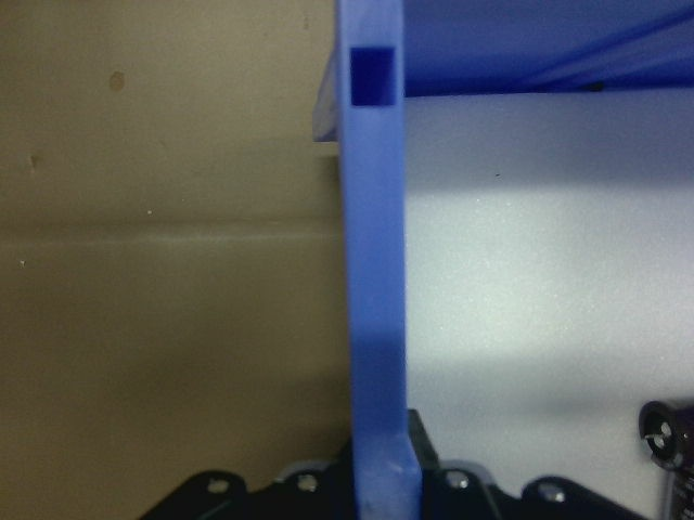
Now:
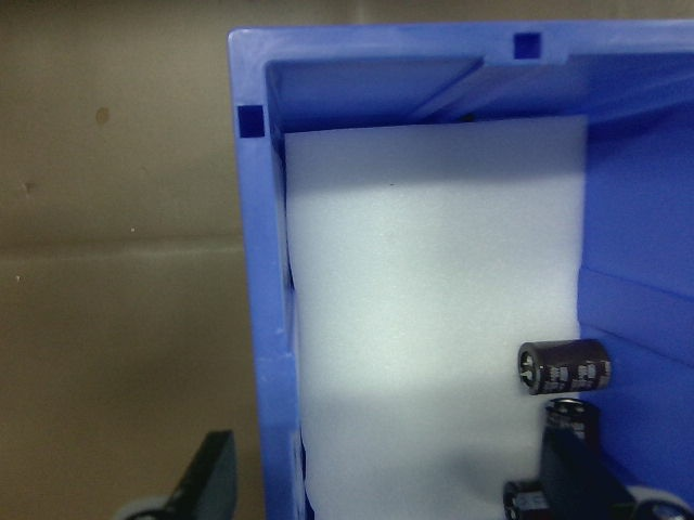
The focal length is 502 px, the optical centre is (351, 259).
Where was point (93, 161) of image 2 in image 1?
[106, 134]
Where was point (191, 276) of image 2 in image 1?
[213, 266]
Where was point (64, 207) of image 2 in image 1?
[73, 185]
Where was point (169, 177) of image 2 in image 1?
[191, 153]
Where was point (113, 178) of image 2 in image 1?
[128, 153]
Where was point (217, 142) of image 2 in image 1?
[245, 114]
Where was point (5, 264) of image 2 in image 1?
[9, 248]
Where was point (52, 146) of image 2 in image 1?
[60, 115]
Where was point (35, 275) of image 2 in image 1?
[41, 260]
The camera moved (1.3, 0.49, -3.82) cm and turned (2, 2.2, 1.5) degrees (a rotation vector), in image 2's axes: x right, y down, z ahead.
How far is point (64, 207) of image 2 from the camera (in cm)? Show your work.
Match in image 1: (73, 185)
Lens distortion: small
Corrected for the turn = (73, 185) rotated by (-2, -2.2, -1.5) degrees = (47, 209)
Shift in x = 47 − 64 = -17 px
Pixels from centre = 47 − 351 = -304 px
Depth = (focal length × move right − pixels from centre × move ahead) ÷ shift = (502 × 1.3 − (-304) × (-3.82)) ÷ (-17) = (652.6 − 1161.28) ÷ (-17) = -508.68 ÷ (-17) = 29.9 cm
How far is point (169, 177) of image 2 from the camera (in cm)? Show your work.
Match in image 1: (191, 153)
Lens distortion: small
Corrected for the turn = (191, 153) rotated by (-2, -2.2, -1.5) degrees = (168, 174)
Shift in y = 174 − 177 = -3 px, too small to triangulate
Depth ≈ 30.2 cm
